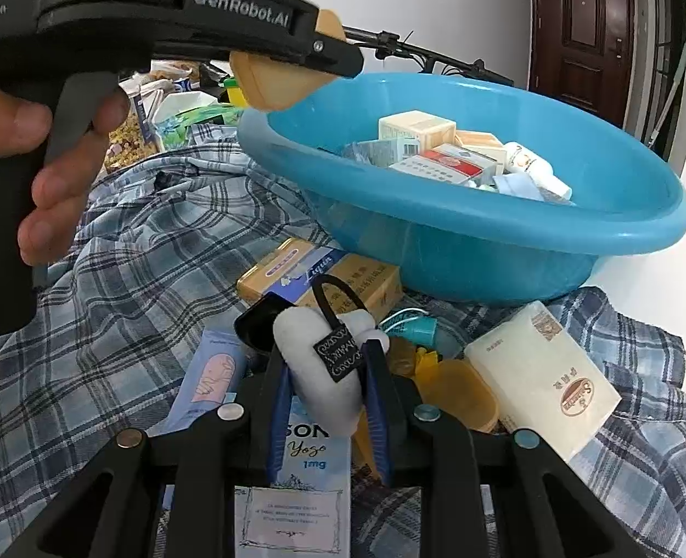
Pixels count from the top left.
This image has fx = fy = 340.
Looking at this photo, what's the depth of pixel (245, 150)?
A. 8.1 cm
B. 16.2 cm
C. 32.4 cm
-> B
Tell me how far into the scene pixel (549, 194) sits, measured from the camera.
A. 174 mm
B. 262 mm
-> B
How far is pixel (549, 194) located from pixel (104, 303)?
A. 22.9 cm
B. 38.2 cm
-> B
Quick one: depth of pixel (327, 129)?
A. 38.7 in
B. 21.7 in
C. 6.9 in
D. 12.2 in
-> D
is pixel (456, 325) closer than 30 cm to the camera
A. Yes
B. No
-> A
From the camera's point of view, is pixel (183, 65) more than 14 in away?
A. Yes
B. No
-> A
